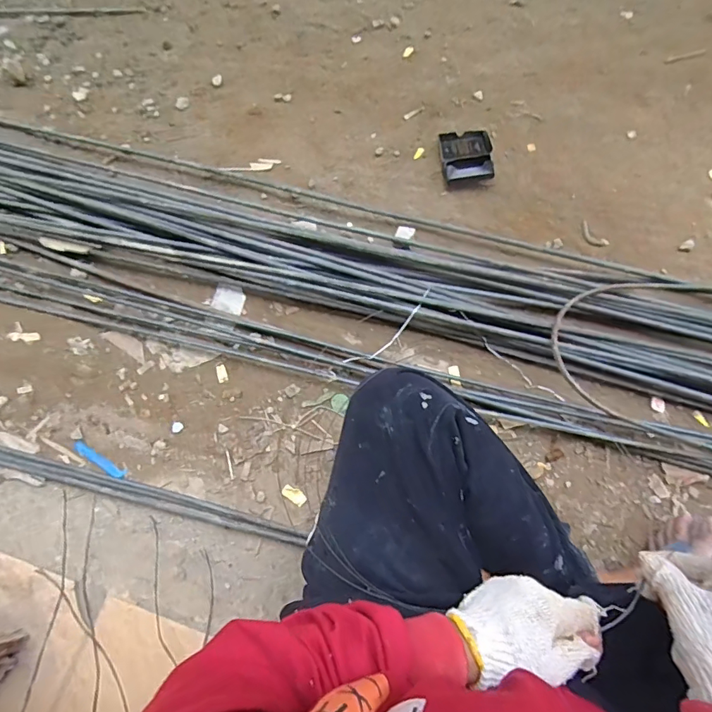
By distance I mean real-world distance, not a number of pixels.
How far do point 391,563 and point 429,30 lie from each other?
1.098m

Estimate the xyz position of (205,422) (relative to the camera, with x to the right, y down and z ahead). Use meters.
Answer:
(-0.234, 0.104, 0.717)

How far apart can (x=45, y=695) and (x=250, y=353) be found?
1.609 ft

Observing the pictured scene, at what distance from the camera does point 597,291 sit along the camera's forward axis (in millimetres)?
721

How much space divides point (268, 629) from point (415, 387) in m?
0.275

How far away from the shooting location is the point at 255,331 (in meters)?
0.769

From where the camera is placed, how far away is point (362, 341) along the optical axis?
77.5 centimetres

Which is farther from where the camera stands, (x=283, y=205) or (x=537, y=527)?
(x=283, y=205)

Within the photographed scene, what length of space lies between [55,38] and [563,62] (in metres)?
1.135

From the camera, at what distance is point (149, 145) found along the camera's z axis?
94.0 cm

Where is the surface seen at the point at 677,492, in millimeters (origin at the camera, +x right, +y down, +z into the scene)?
(450, 191, 642)

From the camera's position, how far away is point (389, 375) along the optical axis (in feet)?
1.674

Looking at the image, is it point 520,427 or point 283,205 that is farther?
point 283,205

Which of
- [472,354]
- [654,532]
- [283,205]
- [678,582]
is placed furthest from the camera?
[283,205]

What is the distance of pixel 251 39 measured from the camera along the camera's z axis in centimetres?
104.8

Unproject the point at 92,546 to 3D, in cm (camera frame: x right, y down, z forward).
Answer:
(-35.6, 25.7, 62.1)

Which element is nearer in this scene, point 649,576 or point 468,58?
point 649,576

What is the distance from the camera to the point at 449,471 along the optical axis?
0.478 metres

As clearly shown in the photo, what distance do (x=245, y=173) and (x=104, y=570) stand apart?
0.717 meters

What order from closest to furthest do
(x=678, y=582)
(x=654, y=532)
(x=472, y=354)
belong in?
(x=678, y=582) < (x=654, y=532) < (x=472, y=354)

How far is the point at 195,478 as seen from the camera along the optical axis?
681mm

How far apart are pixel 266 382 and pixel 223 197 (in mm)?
384

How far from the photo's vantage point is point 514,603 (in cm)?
39.1
